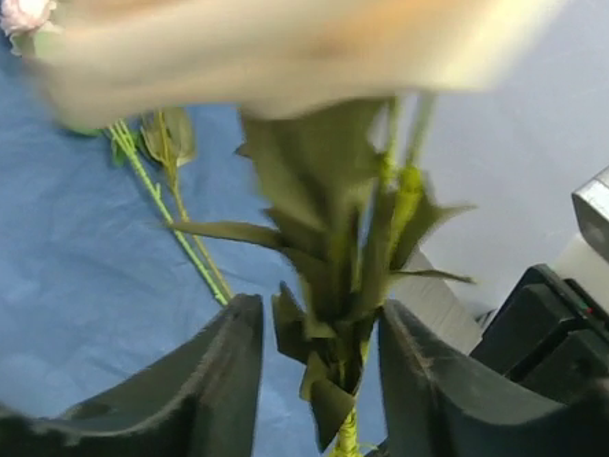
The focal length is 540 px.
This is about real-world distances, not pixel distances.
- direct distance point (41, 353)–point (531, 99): 0.579 m
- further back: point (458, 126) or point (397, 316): point (458, 126)
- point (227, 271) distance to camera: 0.552 m
